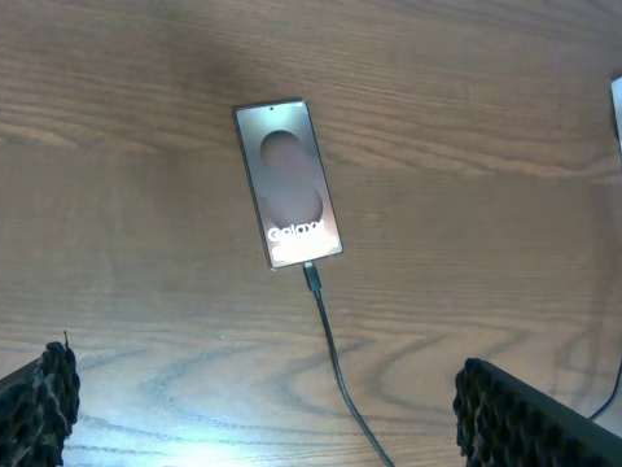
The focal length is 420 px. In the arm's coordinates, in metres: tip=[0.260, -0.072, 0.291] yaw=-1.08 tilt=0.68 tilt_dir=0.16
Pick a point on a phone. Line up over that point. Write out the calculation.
Phone: at (275, 129)
Spot straight below the gripper: (188, 329)
Error right in the picture ≈ 0.076 m
Error up in the picture ≈ 0.196 m
Picture right, in the arm's axes = (cos(yaw), sin(yaw)) = (cos(-1.08), sin(-1.08)) = (0.471, -0.882)
Picture up, in the arm's axes = (-sin(yaw), cos(yaw)) = (0.882, 0.471)
Move = error right * picture right + error up * picture up = 0.076 * (0.471, -0.882) + 0.196 * (0.882, 0.471) = (0.209, 0.025) m
New position = tip + move = (0.260, -0.072) + (0.209, 0.025) = (0.469, -0.047) m
Length of the move = sqrt(0.209^2 + 0.025^2) = 0.210 m
Lined up already (within 0.02 m)? 0.210 >= 0.02, so no
